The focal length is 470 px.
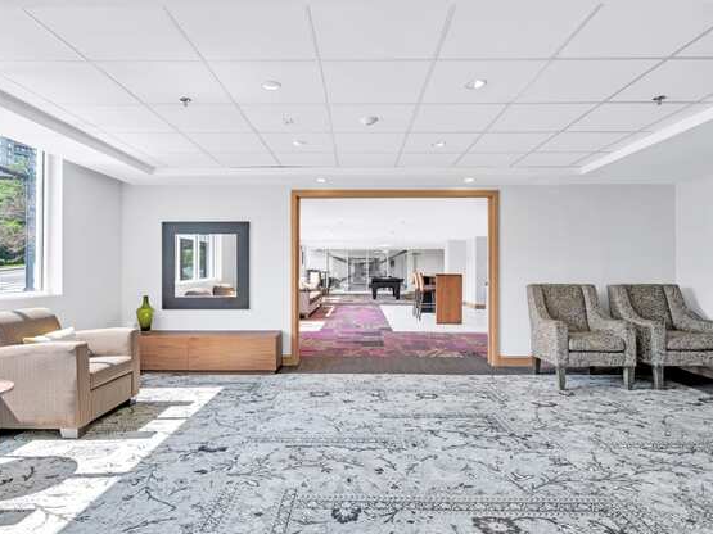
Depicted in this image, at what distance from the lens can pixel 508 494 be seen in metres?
2.59

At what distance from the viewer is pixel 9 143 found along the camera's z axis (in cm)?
427

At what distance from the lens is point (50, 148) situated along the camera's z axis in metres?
4.18

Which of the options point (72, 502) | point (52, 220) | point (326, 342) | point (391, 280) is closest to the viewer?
point (72, 502)

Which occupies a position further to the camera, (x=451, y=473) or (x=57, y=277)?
(x=57, y=277)

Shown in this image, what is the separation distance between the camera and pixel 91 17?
2194 millimetres

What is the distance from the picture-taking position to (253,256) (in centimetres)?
598

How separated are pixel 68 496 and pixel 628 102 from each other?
169 inches

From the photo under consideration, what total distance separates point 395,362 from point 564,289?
2276 millimetres

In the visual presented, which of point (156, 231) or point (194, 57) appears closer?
point (194, 57)

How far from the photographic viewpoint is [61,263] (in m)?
4.72

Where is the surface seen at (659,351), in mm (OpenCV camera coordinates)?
(3105, 863, 4851)

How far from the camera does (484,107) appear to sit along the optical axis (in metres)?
3.41

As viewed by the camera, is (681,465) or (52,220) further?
(52,220)

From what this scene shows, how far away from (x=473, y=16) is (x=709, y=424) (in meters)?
3.72

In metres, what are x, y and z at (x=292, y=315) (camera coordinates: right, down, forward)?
(-0.82, 0.61, 5.95)

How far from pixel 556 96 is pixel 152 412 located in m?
4.02

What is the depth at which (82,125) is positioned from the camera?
383cm

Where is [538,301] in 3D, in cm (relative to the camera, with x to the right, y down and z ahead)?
(214, 40, 554)

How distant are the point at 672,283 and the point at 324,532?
5612 millimetres

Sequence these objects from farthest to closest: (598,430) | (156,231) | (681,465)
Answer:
(156,231) > (598,430) > (681,465)

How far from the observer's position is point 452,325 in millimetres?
9940

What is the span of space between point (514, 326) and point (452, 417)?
243cm
